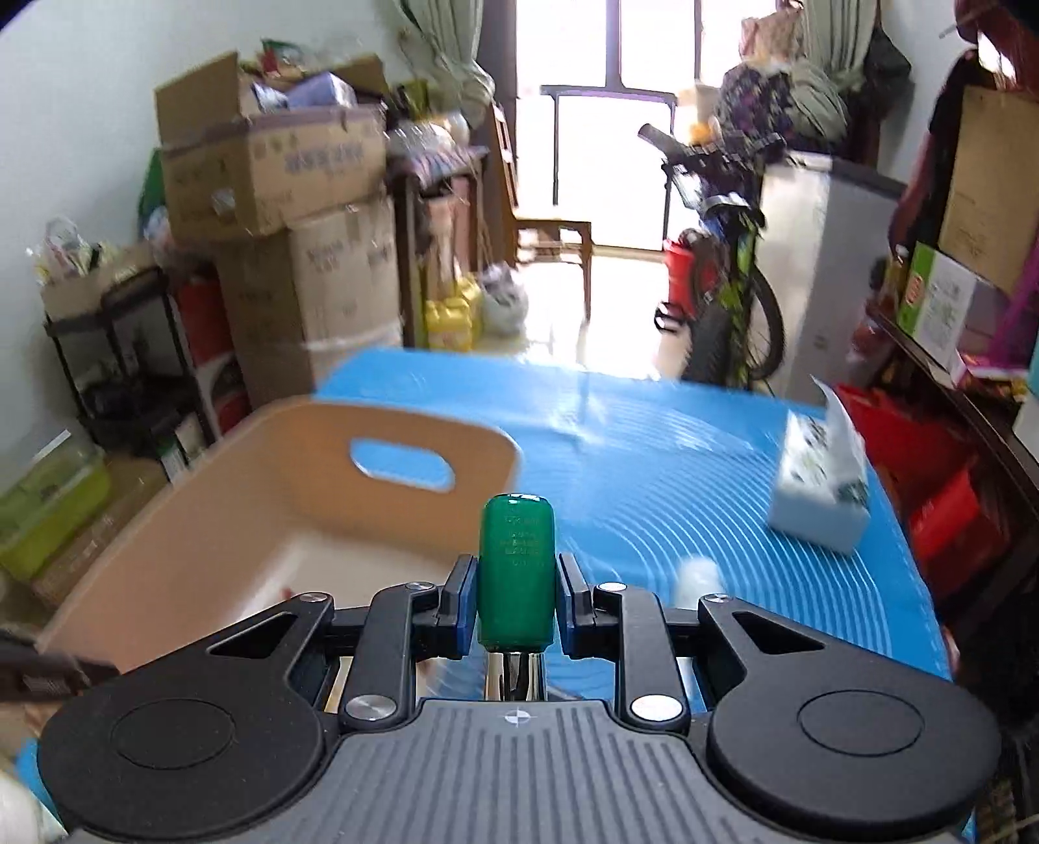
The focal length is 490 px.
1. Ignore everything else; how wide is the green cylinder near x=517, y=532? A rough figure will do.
The green cylinder near x=517, y=532 is approximately 2 cm in width.
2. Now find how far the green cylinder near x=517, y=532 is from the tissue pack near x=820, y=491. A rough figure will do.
From the tissue pack near x=820, y=491 to the green cylinder near x=517, y=532 it is 35 cm.
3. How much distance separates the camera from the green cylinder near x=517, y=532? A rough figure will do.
The range from the camera to the green cylinder near x=517, y=532 is 13 cm.
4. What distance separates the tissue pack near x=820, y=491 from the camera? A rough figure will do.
Along the camera's viewing axis, the tissue pack near x=820, y=491 is 36 cm out.
